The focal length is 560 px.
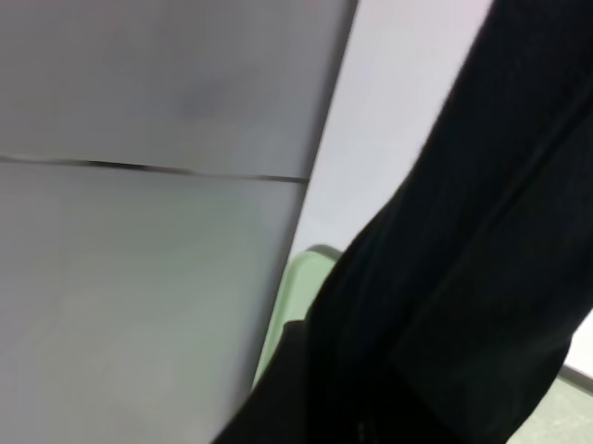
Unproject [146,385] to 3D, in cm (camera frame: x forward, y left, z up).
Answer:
(53.7, 14.1, -15.8)

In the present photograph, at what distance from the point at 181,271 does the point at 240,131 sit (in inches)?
5.39

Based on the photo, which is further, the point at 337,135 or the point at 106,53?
the point at 337,135

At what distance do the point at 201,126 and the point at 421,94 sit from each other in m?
0.187

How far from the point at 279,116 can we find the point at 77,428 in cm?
33.2

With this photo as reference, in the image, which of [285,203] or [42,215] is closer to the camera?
[42,215]

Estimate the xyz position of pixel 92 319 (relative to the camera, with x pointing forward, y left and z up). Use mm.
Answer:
(466, 167, -83)

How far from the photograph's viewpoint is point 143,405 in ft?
1.792

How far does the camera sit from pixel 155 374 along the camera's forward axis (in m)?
0.540

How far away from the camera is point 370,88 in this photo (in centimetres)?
51.5

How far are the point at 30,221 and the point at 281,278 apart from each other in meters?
0.270

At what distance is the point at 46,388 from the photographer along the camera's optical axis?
0.461m

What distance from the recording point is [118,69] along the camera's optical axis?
401 mm

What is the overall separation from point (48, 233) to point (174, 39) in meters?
0.170

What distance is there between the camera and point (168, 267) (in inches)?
19.62

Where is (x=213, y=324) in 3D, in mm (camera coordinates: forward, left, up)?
(568, 83, -106)

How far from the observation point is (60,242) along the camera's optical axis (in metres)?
0.422

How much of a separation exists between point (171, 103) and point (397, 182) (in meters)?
0.203

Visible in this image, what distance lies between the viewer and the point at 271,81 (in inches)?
19.73

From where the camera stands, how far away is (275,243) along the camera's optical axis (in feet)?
1.920
